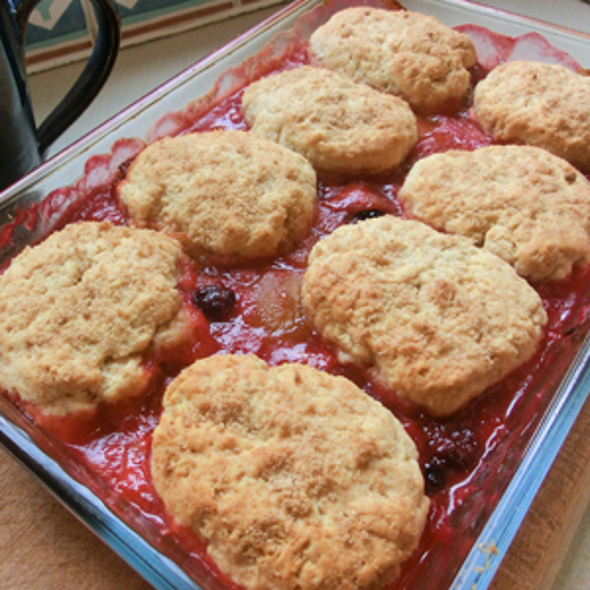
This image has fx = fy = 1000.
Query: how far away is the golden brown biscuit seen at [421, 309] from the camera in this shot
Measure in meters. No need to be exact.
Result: Around 0.30 m.
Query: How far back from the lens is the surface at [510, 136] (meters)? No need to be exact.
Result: Around 0.37 m.
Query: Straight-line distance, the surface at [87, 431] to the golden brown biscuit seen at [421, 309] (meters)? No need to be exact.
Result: Around 0.11 m.
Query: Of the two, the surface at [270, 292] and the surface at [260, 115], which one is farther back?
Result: The surface at [260, 115].
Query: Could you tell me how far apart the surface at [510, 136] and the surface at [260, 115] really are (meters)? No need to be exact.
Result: Around 0.09 m.
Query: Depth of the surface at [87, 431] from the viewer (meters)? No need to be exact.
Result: Around 0.29 m.
